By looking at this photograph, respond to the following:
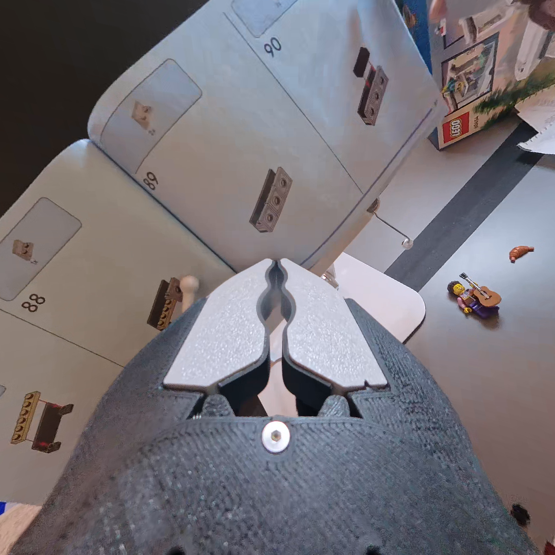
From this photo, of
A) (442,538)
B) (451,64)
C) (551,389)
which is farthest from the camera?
(451,64)

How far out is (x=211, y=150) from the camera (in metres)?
0.116

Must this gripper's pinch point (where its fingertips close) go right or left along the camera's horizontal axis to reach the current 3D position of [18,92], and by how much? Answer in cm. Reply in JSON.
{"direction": "left", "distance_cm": 10.8}

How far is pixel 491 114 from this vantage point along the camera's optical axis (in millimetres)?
312

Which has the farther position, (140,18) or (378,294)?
(378,294)

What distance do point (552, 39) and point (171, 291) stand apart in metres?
0.466

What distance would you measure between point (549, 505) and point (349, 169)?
10.16 inches

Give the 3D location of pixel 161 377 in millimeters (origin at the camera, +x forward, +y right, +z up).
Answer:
(65, -32, -28)

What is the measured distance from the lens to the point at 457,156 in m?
0.330

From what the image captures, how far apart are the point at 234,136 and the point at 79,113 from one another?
0.226 feet

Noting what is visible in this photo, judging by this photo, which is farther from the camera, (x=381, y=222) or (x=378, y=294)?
(x=381, y=222)

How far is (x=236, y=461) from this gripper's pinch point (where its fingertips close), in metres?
0.108

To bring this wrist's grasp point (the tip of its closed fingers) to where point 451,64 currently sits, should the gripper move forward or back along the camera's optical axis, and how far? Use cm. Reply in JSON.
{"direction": "forward", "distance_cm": 12.9}

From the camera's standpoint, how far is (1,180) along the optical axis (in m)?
0.101

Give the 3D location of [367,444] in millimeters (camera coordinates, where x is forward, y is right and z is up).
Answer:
(49, 19, -35)

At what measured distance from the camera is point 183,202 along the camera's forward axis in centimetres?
12.0

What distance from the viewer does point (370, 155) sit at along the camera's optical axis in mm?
152

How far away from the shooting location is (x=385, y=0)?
5.50 inches

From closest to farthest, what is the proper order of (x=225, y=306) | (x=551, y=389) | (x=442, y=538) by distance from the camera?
(x=442, y=538)
(x=225, y=306)
(x=551, y=389)

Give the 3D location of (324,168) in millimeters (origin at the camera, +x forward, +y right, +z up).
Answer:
(140, 28, 65)

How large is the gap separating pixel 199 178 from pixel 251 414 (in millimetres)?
294

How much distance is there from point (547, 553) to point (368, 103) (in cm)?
30.4

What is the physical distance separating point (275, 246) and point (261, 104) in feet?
0.243

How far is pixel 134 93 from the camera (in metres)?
0.103

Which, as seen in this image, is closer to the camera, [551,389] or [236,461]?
[236,461]

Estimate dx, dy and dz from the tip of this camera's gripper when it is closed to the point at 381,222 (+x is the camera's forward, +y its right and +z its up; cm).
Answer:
(19.9, 15.5, 7.2)

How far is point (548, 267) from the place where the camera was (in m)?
0.216
